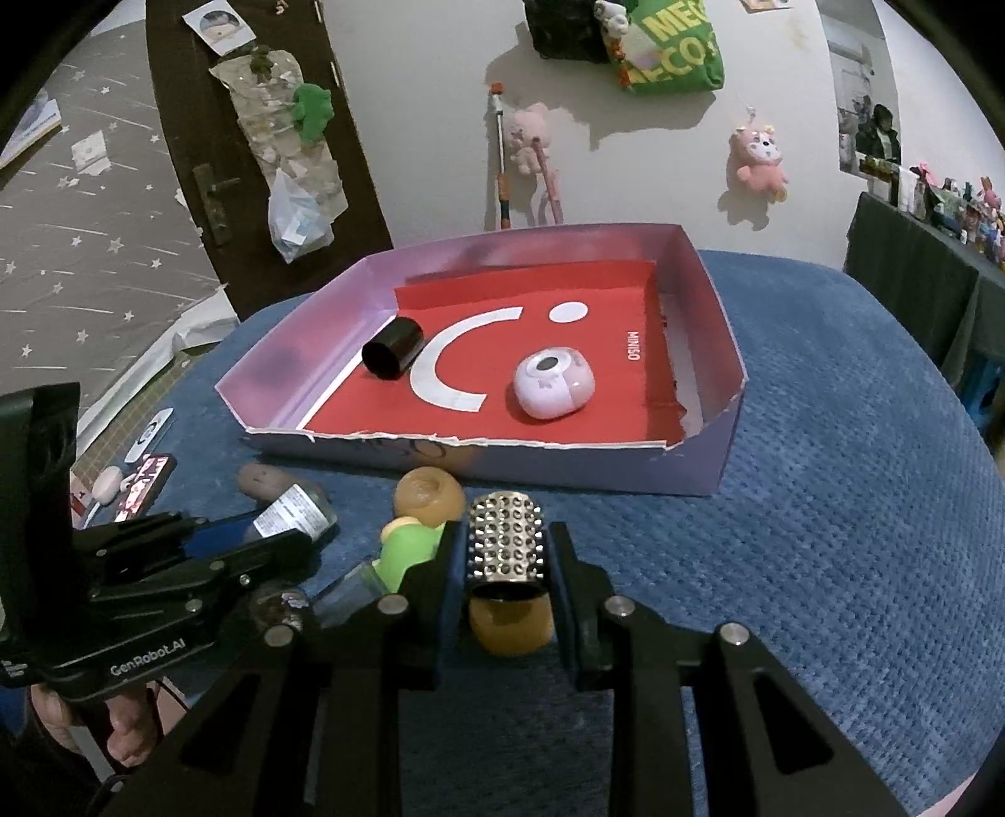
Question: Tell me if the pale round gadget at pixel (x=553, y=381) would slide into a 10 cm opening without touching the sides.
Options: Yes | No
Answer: Yes

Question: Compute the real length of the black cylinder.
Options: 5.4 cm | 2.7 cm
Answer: 5.4 cm

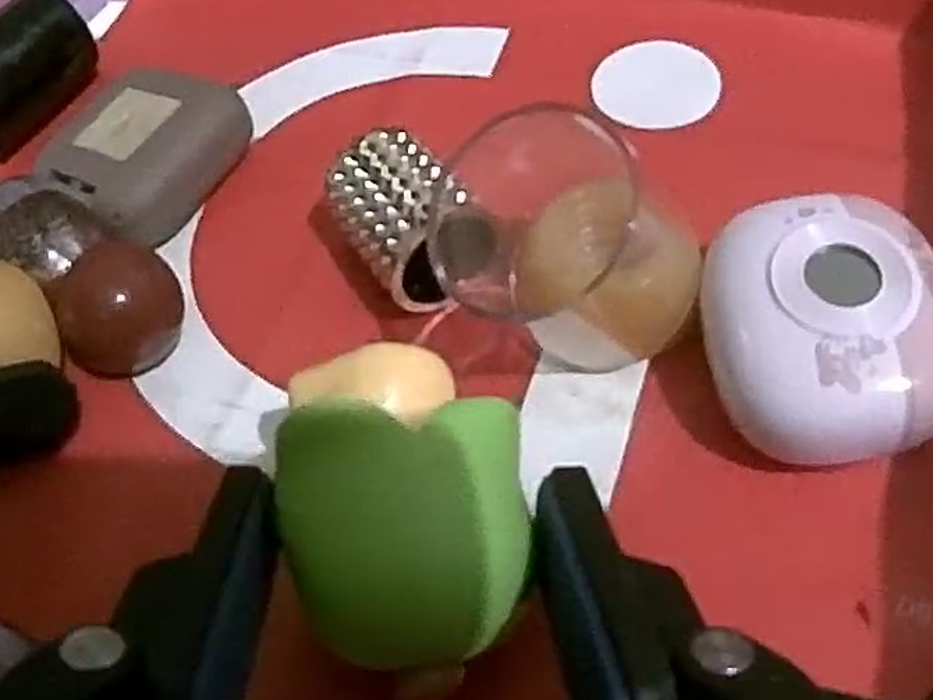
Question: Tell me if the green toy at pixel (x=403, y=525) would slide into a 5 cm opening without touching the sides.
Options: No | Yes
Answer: Yes

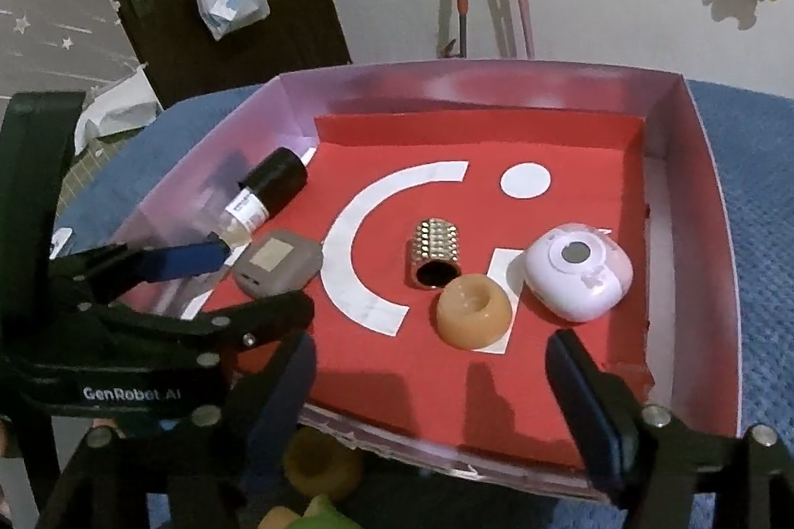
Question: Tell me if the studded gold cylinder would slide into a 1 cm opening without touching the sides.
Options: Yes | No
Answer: No

